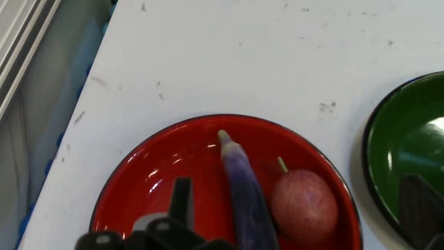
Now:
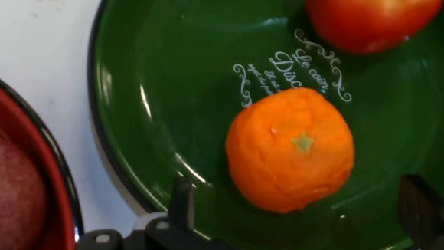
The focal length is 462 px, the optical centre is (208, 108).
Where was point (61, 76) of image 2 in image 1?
[334, 154]
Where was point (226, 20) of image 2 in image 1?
[437, 140]
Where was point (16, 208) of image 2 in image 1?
[332, 211]
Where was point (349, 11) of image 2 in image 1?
out of view
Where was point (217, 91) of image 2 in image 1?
[431, 179]
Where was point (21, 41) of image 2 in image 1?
[312, 131]
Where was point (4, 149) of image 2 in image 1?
[323, 181]
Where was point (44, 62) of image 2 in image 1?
[324, 145]
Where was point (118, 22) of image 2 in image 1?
[377, 130]
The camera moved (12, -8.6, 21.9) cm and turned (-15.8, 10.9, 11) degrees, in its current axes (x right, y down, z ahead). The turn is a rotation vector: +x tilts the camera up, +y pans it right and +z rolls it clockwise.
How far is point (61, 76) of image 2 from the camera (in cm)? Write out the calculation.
Match in image 1: (334, 154)
Lens distortion: small
With the camera's turn undone = (334, 154) rotated by (15.8, -10.9, -11) degrees = (239, 10)
Disparity in x = 239 - 61 = 178 px
Pixels from centre = 239 - 208 = 31 px
Depth = (focal length * move right - pixels from centre * move ahead) / disparity = (462 * 12 - 31 * 21.9) / 178 = (5544 - 678.9) / 178 = 4865.1 / 178 = 27.3 cm
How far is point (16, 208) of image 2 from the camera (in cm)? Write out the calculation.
Match in image 1: (332, 211)
Lens distortion: small
With the camera's turn undone = (332, 211) rotated by (15.8, -10.9, -11) degrees = (244, 65)
Disparity in x = 244 - 16 = 228 px
Pixels from centre = 244 - 208 = 36 px
Depth = (focal length * move right - pixels from centre * move ahead) / disparity = (462 * 12 - 36 * 21.9) / 228 = (5544 - 788.4) / 228 = 4755.6 / 228 = 20.9 cm
